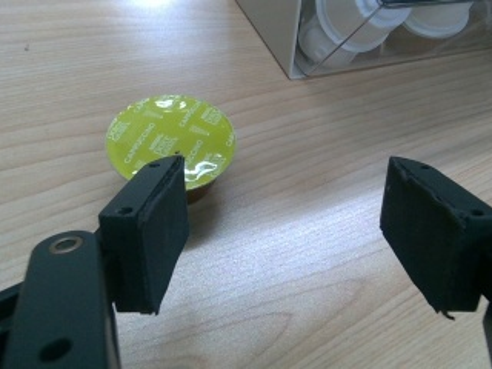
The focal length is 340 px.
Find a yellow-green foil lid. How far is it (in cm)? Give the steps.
Position in the image: (169, 125)
Edge pixels: (109, 127), (233, 151)
Span in pixels = sqrt((233 - 109)**2 + (151 - 127)**2) = 126 px
Physical span ~ 5.3 cm
Distance = focal length * physical span / span in pixels = 340 * 5.3 / 126 = 14.3 cm
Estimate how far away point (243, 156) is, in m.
0.188
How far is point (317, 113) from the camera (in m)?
0.217
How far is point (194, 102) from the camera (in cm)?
15.4
